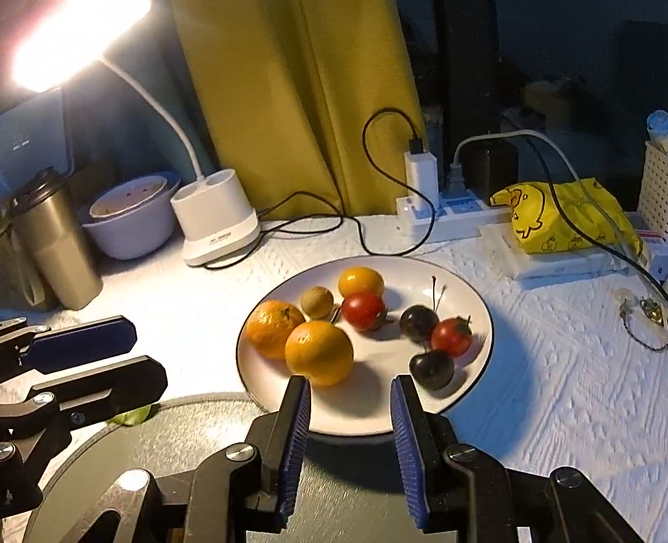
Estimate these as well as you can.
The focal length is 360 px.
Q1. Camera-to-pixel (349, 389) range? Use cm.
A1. 22.6 centimetres or so.

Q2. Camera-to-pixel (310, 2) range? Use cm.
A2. 28.7 centimetres or so.

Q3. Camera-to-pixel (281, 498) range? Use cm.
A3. 6.8 centimetres or so.

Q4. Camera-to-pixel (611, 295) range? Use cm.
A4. 25.0 centimetres or so.

